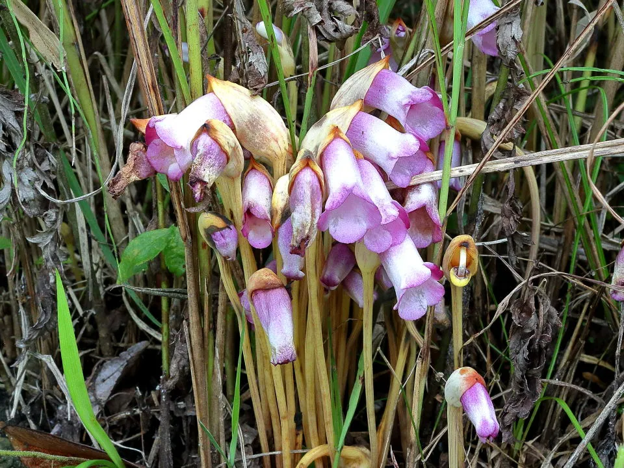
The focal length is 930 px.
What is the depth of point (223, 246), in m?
0.315
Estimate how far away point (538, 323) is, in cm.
32.2
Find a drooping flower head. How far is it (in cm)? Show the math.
Pixel: (345, 193)
Endpoints: (333, 128), (354, 241)
Size in pixels = √((354 − 333)² + (241 − 128)²) = 115 px
Real size ≈ 3.6 cm
Distance = focal length × real size / size in pixels = 930 × 3.6 / 115 = 29.1 cm
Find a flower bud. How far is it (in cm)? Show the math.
Pixel: (273, 313)
Endpoints: (261, 269), (287, 361)
Size in pixels = √((287 − 261)² + (361 − 269)²) = 96 px
Real size ≈ 3.2 cm
Distance = focal length × real size / size in pixels = 930 × 3.2 / 96 = 31.0 cm
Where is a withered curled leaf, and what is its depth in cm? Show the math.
Pixel: (528, 352)
Endpoints: (512, 439), (539, 287)
Size in pixels = √((539 − 512)² + (439 − 287)²) = 154 px
Real size ≈ 5.4 cm
Distance = focal length × real size / size in pixels = 930 × 5.4 / 154 = 32.6 cm
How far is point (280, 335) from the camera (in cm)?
30.5
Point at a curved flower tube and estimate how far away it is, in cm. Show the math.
Pixel: (395, 99)
Endpoints: (347, 79), (446, 122)
Size in pixels = √((446 − 347)² + (122 − 79)²) = 108 px
Real size ≈ 3.6 cm
Distance = focal length × real size / size in pixels = 930 × 3.6 / 108 = 31.0 cm
